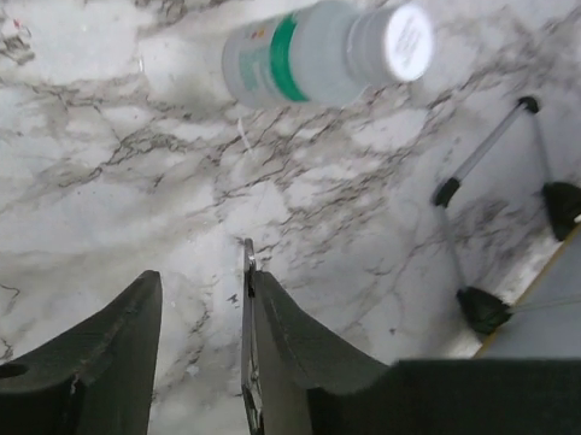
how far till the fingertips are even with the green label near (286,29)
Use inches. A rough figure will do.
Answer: 5in from the fingertips.
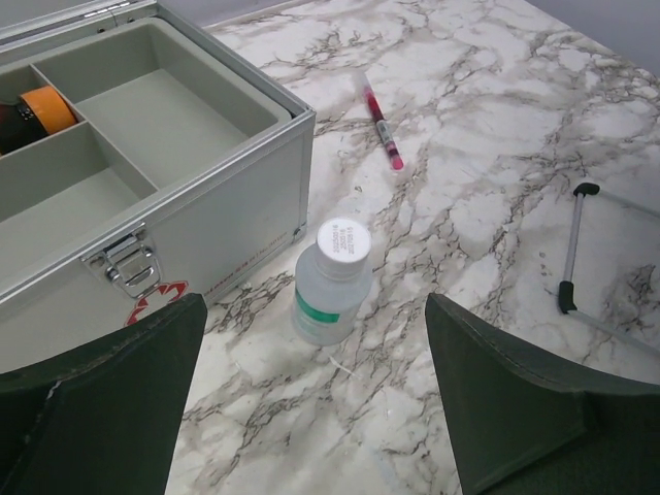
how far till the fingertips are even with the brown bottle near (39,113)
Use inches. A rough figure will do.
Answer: 4in from the fingertips.
